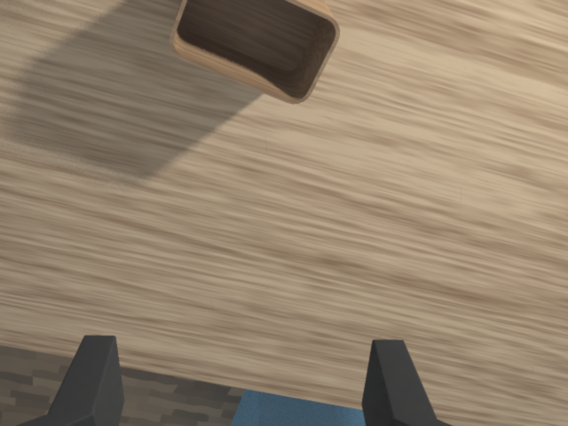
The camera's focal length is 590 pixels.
How far is the surface at (460, 153) from me, looking through this camera? Measure in centimeters.
53.8
Tell which is farther away: the surface at (191, 31) or the surface at (90, 303).
surface at (90, 303)
Let me know the depth of the surface at (351, 193). Measure in centimeters.
55.1
camera to the bin at (258, 43) distance pls
Measure in centimeters.
46.6
closest to cam between the surface at (85, 64) and the surface at (515, 385)?
surface at (85, 64)
Depth reading at the surface at (357, 355)? Measure in centimeters.
66.5
